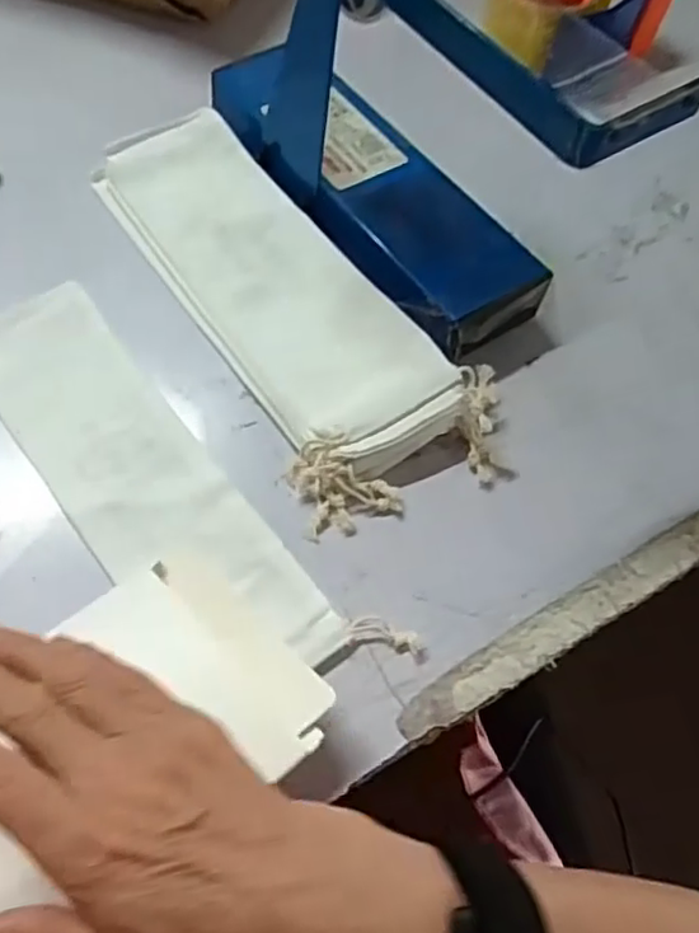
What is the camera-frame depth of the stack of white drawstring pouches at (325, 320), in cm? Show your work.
Edge pixels: (155, 130), (400, 515)
Physical size across the view ≈ 29.9 cm
Apparent size = √((400 - 155)² + (515 - 130)²) = 456 px
Focal length ≈ 750 px
Depth = focal length × physical size / apparent size = 750 × 29.9 / 456 = 49.2 cm
